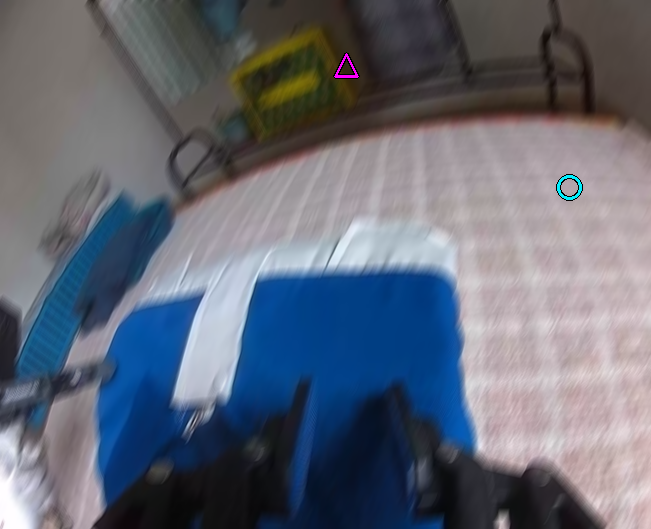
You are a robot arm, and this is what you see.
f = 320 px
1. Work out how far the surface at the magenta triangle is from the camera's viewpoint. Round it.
Around 88 centimeters
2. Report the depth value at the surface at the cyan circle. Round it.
Around 24 centimeters
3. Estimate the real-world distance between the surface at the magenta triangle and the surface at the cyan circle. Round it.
Around 87 centimeters
